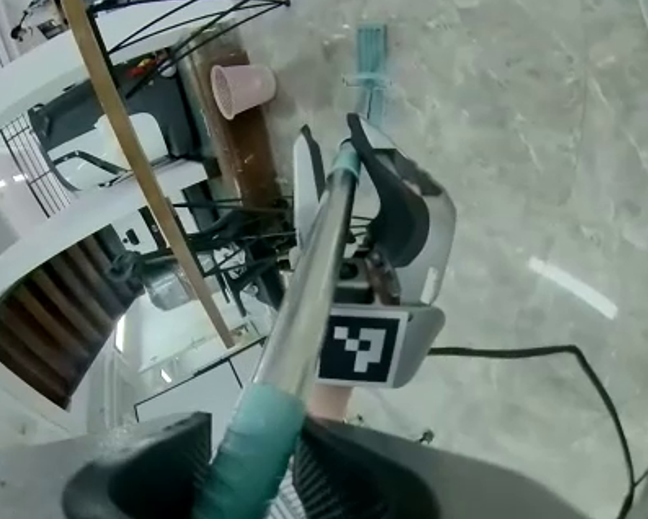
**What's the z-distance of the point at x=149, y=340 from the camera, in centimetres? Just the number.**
298.1

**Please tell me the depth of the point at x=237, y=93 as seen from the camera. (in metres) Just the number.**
0.989

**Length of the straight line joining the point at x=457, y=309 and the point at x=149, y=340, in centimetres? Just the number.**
389.4

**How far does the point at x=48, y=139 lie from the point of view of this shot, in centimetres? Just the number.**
81.8

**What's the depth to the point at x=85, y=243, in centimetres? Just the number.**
197.4

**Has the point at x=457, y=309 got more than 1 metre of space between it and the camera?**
No

